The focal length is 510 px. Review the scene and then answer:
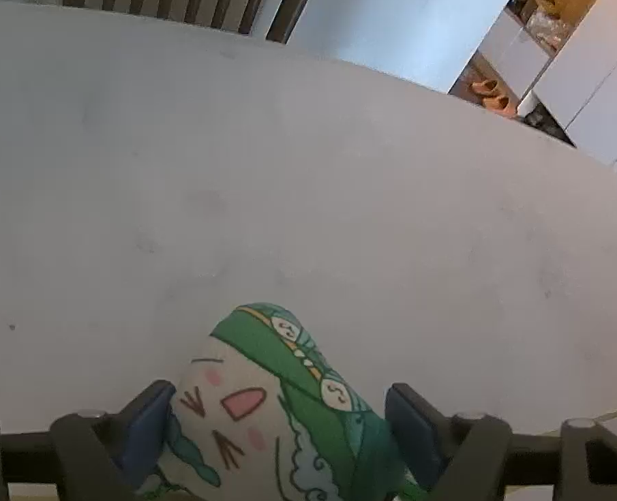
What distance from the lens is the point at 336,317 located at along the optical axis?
22.1 centimetres

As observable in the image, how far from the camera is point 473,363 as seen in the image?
9.35 inches

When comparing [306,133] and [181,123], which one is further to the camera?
[306,133]

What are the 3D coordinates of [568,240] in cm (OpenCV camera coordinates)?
(20.2, -1.0, 35.8)

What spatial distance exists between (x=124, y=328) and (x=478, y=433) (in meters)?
0.132

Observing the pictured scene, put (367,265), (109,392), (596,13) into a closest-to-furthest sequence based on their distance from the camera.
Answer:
(109,392)
(367,265)
(596,13)

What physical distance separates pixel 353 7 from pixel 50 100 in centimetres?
94.8

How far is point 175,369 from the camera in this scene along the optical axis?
17.6 centimetres

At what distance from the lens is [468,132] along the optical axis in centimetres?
39.0

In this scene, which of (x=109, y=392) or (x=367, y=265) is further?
(x=367, y=265)

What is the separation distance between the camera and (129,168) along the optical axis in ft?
0.741

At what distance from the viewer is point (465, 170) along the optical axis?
34.8 cm

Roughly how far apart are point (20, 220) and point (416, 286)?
188 millimetres

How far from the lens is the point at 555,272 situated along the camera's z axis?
320 mm

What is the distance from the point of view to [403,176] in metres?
0.310

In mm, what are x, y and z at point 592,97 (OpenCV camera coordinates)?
(1319, -722, 2026)

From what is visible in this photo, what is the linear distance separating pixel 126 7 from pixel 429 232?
768 millimetres

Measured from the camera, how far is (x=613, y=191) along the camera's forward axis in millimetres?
475

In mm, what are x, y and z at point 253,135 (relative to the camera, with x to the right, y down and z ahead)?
(-30, -64, 275)

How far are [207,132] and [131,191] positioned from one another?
0.063 metres

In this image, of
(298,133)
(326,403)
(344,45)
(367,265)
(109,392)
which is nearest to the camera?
(326,403)

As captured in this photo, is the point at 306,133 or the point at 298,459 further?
the point at 306,133

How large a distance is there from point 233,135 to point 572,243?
0.267 metres
